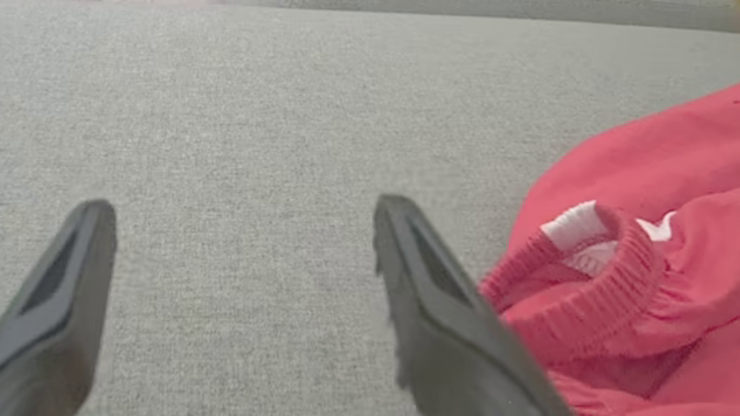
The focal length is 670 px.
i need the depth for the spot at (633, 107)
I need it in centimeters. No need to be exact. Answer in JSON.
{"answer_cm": 41}

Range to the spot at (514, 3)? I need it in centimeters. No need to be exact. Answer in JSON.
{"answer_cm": 76}

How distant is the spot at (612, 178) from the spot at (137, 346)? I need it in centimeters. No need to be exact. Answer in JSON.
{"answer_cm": 20}

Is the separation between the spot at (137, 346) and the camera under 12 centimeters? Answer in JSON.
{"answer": false}

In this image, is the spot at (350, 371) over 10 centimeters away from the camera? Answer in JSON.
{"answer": true}

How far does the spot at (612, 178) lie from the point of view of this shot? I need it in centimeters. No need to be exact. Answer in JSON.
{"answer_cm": 29}

